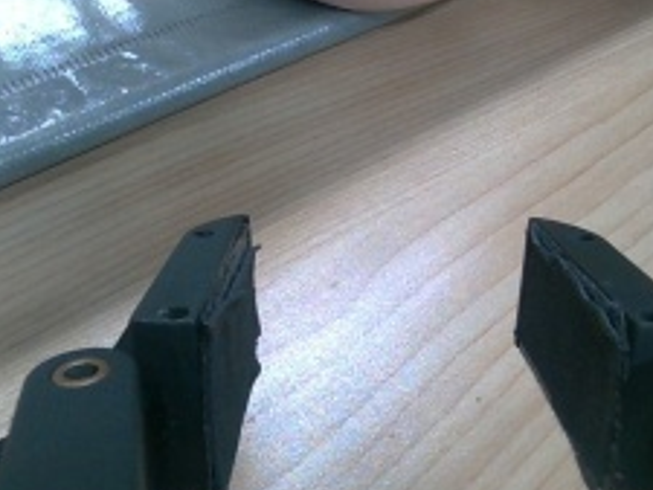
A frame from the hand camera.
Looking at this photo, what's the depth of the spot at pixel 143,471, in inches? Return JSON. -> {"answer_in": 2.4}
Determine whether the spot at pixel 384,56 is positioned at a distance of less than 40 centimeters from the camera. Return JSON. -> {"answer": true}
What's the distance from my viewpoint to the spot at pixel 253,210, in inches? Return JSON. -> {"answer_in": 6.6}
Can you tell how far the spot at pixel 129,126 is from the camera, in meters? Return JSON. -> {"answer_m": 0.173}
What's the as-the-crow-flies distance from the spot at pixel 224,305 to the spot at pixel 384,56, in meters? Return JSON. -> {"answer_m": 0.143}
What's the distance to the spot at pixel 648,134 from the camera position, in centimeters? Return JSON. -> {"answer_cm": 20.4}
